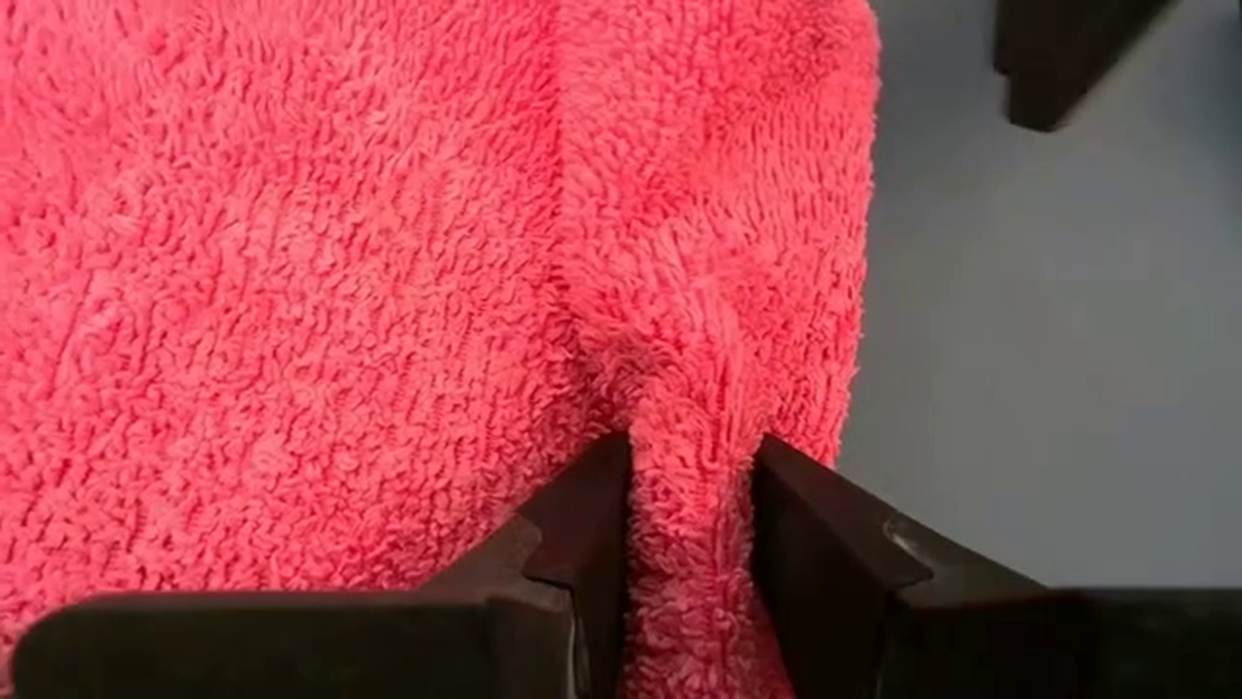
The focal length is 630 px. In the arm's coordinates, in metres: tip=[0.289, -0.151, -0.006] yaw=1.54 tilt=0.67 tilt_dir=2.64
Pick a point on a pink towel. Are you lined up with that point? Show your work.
Pink towel: at (424, 235)
Spot straight below the gripper: (684, 465)
Gap right in the image ≈ -0.046 m
Gap up in the image ≈ 0.038 m
Image right, in the arm's axes = (cos(yaw), sin(yaw)) = (cos(1.54), sin(1.54)) = (0.031, 1.000)
Image up, in the arm's axes = (-sin(yaw), cos(yaw)) = (-1.000, 0.031)
Move = gap right × image right + gap up × image up = -0.046 × (0.031, 1.000) + 0.038 × (-1.000, 0.031) = (-0.039, -0.045) m
New position = tip + move = (0.289, -0.151) + (-0.039, -0.045) = (0.250, -0.196) m
Length of the move = √((-0.039)² + (-0.045)²) = 0.060 m
Lined up (within 0.02 m)? 0.060 ≥ 0.02, so no
